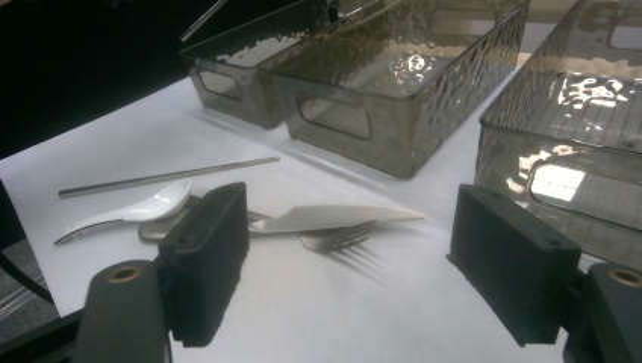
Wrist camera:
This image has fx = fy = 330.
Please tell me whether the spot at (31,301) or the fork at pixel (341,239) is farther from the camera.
spot at (31,301)
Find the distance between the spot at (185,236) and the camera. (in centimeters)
7.0
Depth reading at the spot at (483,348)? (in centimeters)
17.2
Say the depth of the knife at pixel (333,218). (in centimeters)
25.8
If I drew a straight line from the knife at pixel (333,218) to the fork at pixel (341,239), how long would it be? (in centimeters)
2.2
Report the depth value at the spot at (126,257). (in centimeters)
26.4
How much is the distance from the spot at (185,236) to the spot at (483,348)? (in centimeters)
17.1
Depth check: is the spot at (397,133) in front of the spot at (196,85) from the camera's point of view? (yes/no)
Yes.
